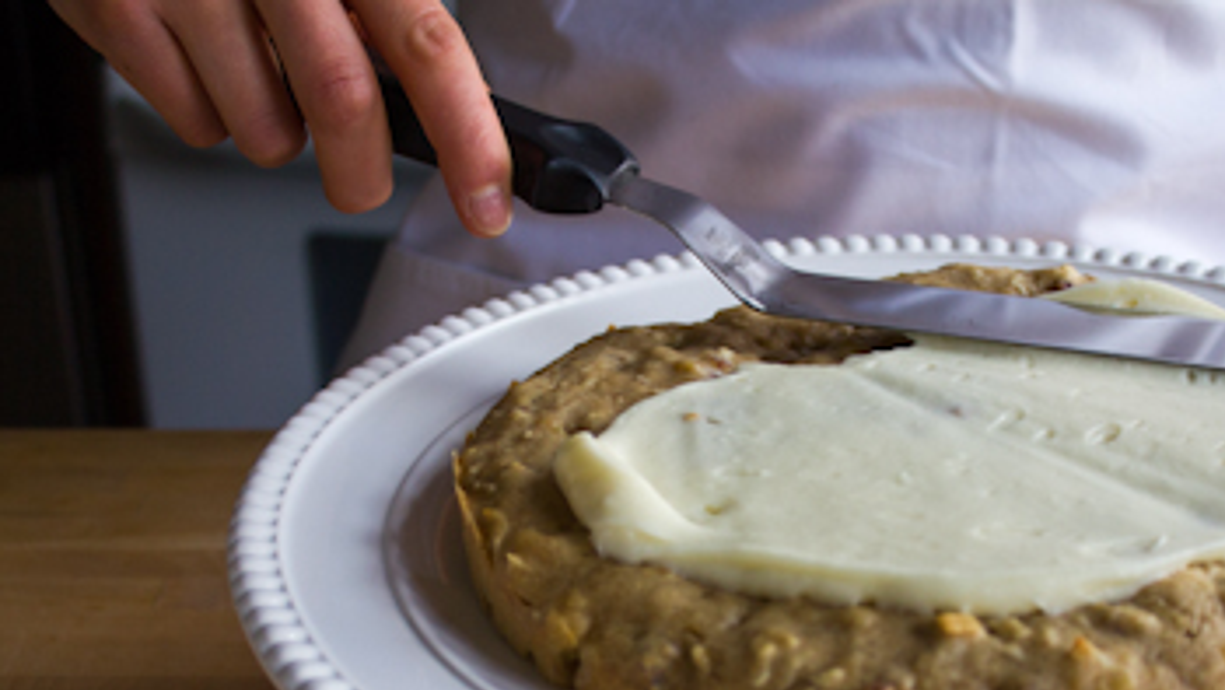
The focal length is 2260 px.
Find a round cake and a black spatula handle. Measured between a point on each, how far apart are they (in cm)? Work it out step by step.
Round cake: pixel (946, 660), depth ≈ 45.7 cm
Black spatula handle: pixel (533, 148), depth ≈ 56.1 cm
Gap across the image ≈ 15.5 cm
Depth gap = 56.1 − 45.7 = 10.4 cm
Distance = √(gap across the image² + depth gap²) = √(15.5² + 10.4²) = 18.7 cm
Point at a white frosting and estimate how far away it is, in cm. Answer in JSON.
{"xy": [950, 474], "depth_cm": 50.0}
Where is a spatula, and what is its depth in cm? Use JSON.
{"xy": [890, 306], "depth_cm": 56.7}
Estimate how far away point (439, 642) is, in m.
0.483
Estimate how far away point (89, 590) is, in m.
0.677
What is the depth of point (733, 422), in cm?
52.0
